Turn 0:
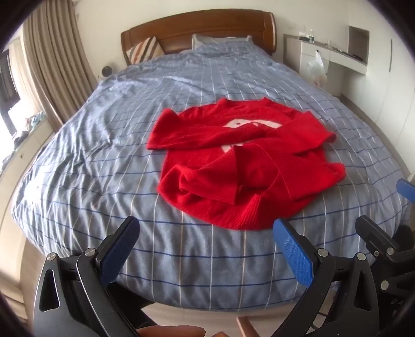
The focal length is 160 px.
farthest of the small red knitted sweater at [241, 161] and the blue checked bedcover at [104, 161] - The blue checked bedcover.
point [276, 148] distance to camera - 287 millimetres.
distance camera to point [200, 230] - 230 millimetres.
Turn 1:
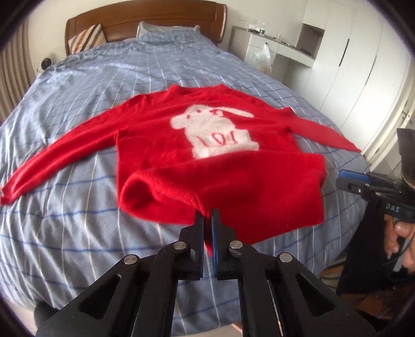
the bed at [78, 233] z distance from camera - 144 millimetres.
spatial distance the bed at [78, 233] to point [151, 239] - 101 millimetres.
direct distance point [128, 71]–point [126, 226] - 597 millimetres.
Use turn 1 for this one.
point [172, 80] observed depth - 437 millimetres.
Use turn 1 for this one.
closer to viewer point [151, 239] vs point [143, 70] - Point [151, 239].
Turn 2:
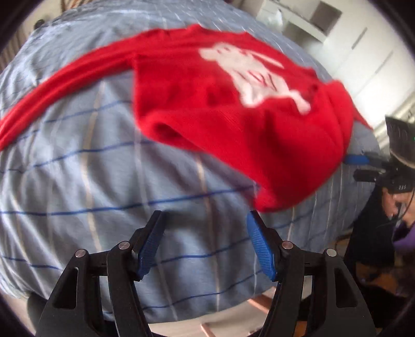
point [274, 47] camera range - 338 millimetres.
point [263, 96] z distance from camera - 176 millimetres.
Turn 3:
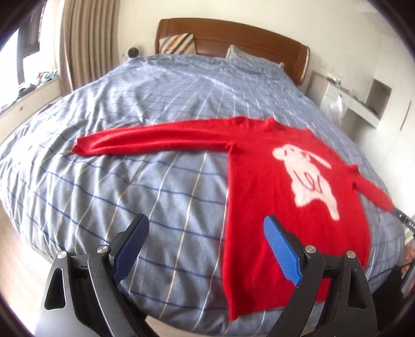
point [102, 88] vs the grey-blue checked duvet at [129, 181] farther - Point [102, 88].
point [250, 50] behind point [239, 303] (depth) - 1186 millimetres.
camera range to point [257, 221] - 200 millimetres.
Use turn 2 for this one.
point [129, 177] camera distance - 115 millimetres.
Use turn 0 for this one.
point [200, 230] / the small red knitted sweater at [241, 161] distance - 129 millimetres.
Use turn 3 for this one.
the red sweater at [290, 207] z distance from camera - 218 millimetres.
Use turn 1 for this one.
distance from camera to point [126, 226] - 165 millimetres.
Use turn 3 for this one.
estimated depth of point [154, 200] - 212 millimetres.
